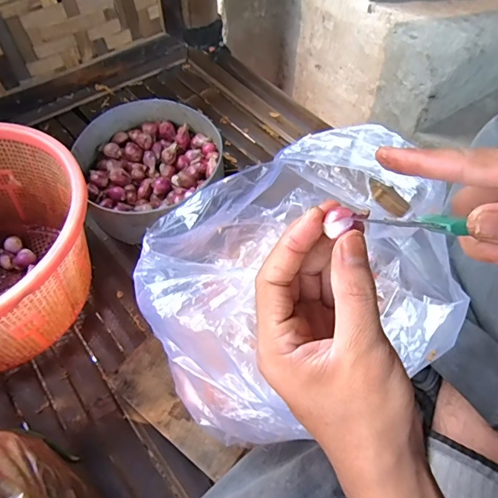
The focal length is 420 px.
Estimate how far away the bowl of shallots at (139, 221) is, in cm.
57.7
